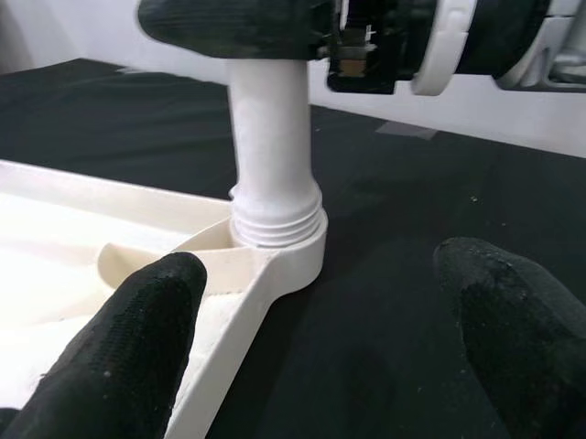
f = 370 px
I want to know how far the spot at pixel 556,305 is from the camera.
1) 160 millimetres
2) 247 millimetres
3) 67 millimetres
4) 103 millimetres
3) 67 millimetres
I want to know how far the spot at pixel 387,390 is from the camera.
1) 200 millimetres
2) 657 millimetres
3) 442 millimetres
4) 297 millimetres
1) 200 millimetres
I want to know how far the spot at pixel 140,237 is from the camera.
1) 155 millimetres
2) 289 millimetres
2) 289 millimetres
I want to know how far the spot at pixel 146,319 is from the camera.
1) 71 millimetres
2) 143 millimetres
1) 71 millimetres
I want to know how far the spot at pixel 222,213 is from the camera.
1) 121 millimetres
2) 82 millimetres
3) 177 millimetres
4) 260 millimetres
4) 260 millimetres
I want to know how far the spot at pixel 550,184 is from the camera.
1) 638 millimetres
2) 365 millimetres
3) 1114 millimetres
2) 365 millimetres
